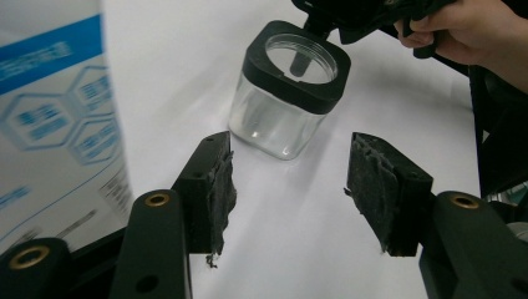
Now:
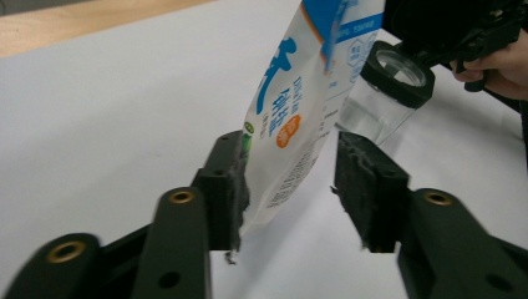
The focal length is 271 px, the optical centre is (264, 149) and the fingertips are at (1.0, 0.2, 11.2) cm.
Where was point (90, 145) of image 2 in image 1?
out of view
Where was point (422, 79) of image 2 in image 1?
[334, 67]
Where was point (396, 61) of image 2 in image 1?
[304, 46]
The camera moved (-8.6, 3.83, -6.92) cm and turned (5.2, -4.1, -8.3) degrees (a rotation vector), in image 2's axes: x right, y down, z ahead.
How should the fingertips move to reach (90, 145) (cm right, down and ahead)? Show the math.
Match in image 1: out of view, so can't triangulate
Depth ≈ 20.8 cm
Right of the camera ≈ -13.5 cm
Down from the camera ≈ -0.4 cm
Offset = (right, down, depth) - fingertips = (-13.5, -0.4, 20.8) - (1.0, 0.2, 11.2) = (-14.5, -0.6, 9.6) cm
Would closing now pinch that exact spot? no
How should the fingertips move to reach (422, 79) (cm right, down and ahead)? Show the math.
Match in image 1: (334, 67)
Lens distortion: small
With the camera's turn undone = (334, 67) rotated by (-5.2, 4.1, 8.3) degrees = (363, 104)
Disparity in x = 363 - 422 = -59 px
Pixels from centre = 363 - 264 = 99 px
Depth = (focal length × move right - pixels from centre × move ahead) / disparity = (271 × (-8.6) - 99 × (-6.92)) / (-59) = (-2330.6 - (-685.08)) / (-59) = -1645.52 / (-59) = 27.9 cm
Right of the camera ≈ 16.5 cm
Down from the camera ≈ -7.3 cm
Offset = (right, down, depth) - fingertips = (16.5, -7.3, 27.9) - (1.0, 0.2, 11.2) = (15.5, -7.5, 16.7) cm
Would closing now pinch that exact spot? no
